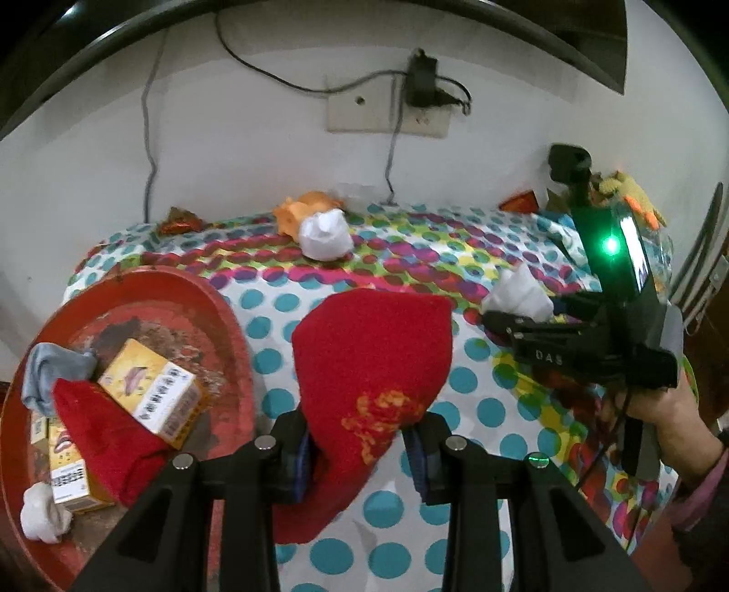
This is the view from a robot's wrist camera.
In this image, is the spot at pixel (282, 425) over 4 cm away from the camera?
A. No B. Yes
B.
